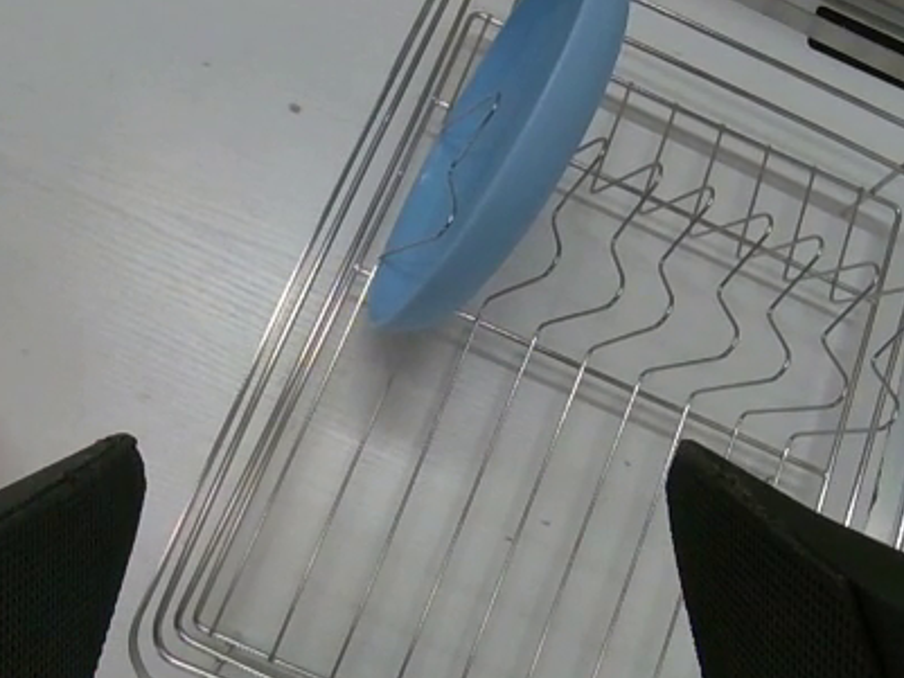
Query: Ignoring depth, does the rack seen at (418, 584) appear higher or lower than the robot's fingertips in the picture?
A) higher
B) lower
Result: B
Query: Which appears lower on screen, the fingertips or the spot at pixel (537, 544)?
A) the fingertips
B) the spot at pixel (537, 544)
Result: B
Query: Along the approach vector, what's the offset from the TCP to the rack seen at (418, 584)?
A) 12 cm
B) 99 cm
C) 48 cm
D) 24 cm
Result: A
